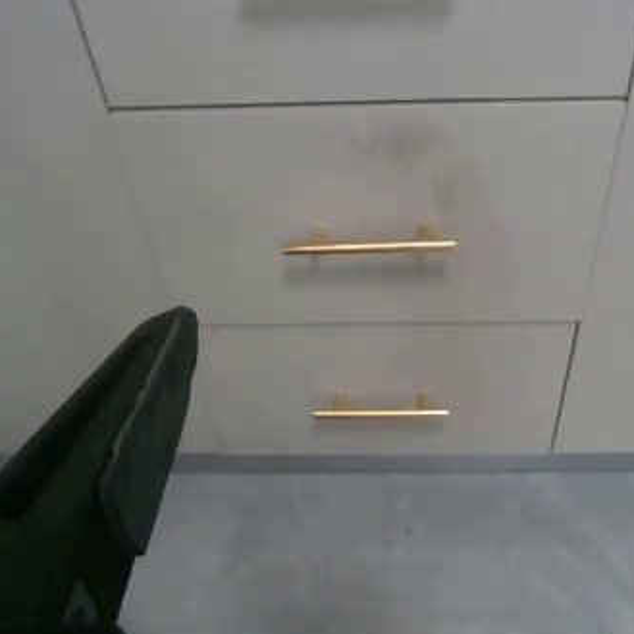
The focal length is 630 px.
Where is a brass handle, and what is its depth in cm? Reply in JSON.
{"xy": [428, 243], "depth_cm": 52.5}
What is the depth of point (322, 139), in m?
0.478
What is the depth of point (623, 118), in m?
0.462
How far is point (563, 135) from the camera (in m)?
0.471
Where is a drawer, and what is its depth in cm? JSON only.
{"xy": [207, 51], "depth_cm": 43.6}
